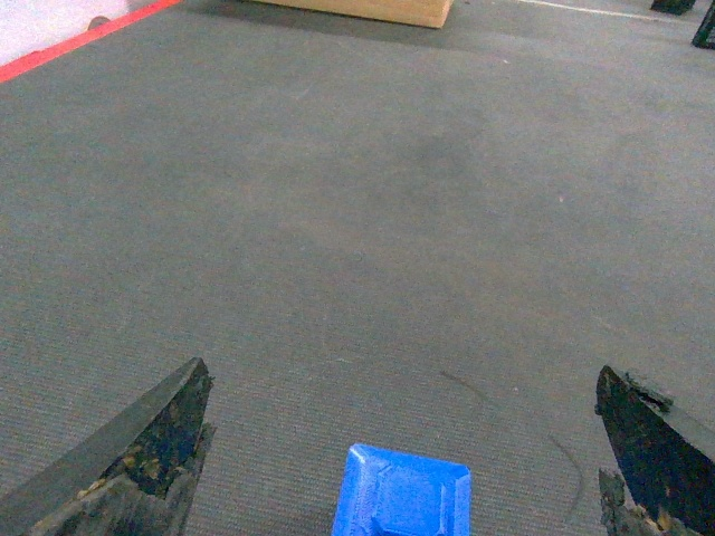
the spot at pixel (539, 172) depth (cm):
48.2
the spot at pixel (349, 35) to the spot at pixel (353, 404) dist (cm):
73.2
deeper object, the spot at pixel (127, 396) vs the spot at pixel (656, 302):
spot at pixel (656, 302)
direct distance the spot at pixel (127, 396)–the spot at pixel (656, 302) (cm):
37.1
